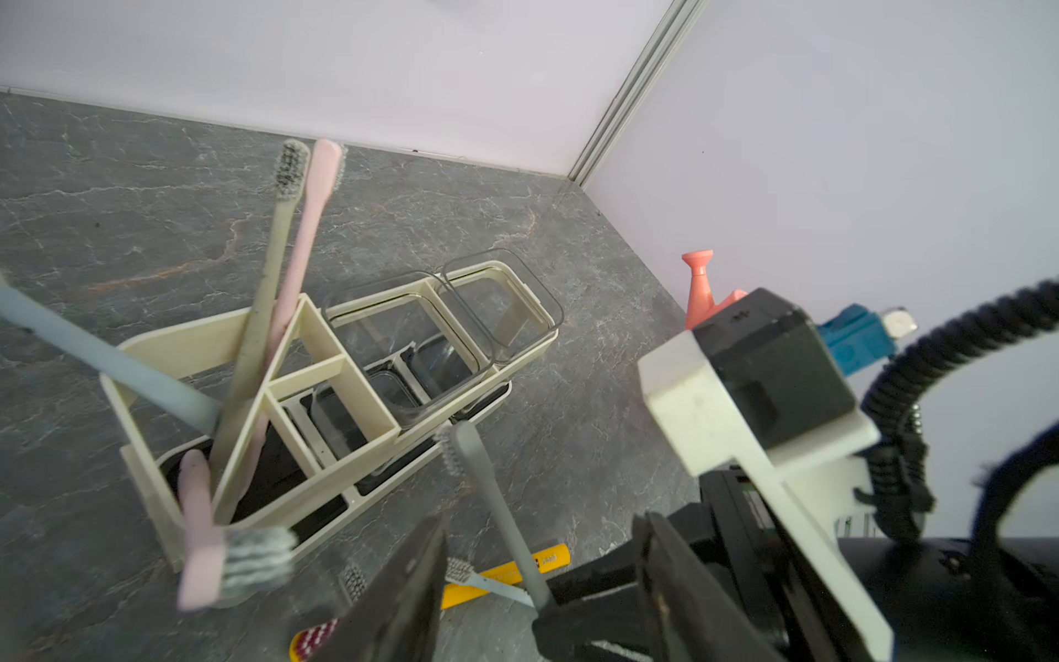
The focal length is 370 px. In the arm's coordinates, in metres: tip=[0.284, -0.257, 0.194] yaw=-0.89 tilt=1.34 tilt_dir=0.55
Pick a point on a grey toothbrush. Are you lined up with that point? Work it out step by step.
Grey toothbrush: pixel (167, 391)
Where the gripper would land if it went straight down: (372, 655)
Gap right in the picture ≈ -0.116 m
Gap up in the picture ≈ 0.052 m
Picture right, in the arm's axes = (cos(yaw), sin(yaw)) = (cos(-0.89), sin(-0.89)) = (0.629, -0.777)
Picture up, in the arm's axes = (-sin(yaw), cos(yaw)) = (0.777, 0.629)
Move = gap right × picture right + gap up × picture up = -0.116 × (0.629, -0.777) + 0.052 × (0.777, 0.629) = (-0.033, 0.123) m
New position = tip + move = (0.284, -0.257) + (-0.033, 0.123) = (0.251, -0.134) m
Distance to move = √((-0.033)² + 0.123²) = 0.127 m
Lined up (within 0.02 m)? 0.127 ≥ 0.02, so no
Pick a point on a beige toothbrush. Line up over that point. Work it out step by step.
Beige toothbrush: pixel (292, 166)
Where the gripper would land if it went straight down: (372, 655)
Gap right in the picture ≈ -0.104 m
Gap up in the picture ≈ 0.108 m
Picture right, in the arm's axes = (cos(yaw), sin(yaw)) = (cos(-0.89), sin(-0.89)) = (0.629, -0.777)
Picture up, in the arm's axes = (-sin(yaw), cos(yaw)) = (0.777, 0.629)
Move = gap right × picture right + gap up × picture up = -0.104 × (0.629, -0.777) + 0.108 × (0.777, 0.629) = (0.019, 0.149) m
New position = tip + move = (0.284, -0.257) + (0.019, 0.149) = (0.303, -0.108) m
Distance to move = √(0.019² + 0.149²) = 0.150 m
Already lined up (within 0.02 m)? 0.150 ≥ 0.02, so no
